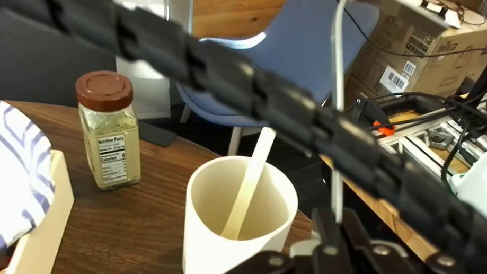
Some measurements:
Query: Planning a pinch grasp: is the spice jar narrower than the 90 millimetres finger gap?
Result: Yes.
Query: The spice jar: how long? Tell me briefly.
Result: That's around 112 millimetres.
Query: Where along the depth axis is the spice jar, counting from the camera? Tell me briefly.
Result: Around 347 millimetres.
